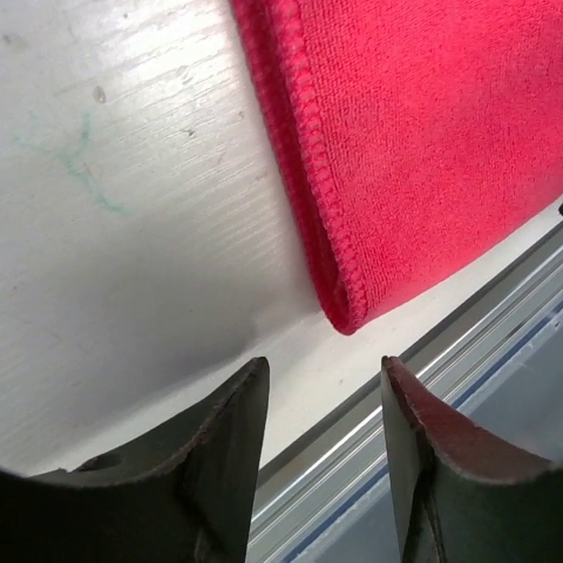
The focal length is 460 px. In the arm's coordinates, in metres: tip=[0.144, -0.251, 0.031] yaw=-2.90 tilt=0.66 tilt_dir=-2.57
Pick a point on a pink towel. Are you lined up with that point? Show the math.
Pink towel: pixel (431, 122)
Spot straight below the gripper: (288, 320)
Offset right in the picture ≈ 0.042 m
Offset up in the picture ≈ 0.068 m
Picture right, in the arm's axes = (cos(yaw), sin(yaw)) = (cos(-2.90), sin(-2.90)) = (-0.971, -0.239)
Picture up, in the arm's axes = (-sin(yaw), cos(yaw)) = (0.239, -0.971)
Move = offset right · picture right + offset up · picture up = 0.042 · (-0.971, -0.239) + 0.068 · (0.239, -0.971) = (-0.025, -0.076) m
New position = tip + move = (0.144, -0.251) + (-0.025, -0.076) = (0.119, -0.327) m
Length of the move = √((-0.025)² + (-0.076)²) = 0.080 m
Lined up (within 0.02 m)? 0.080 ≥ 0.02, so no
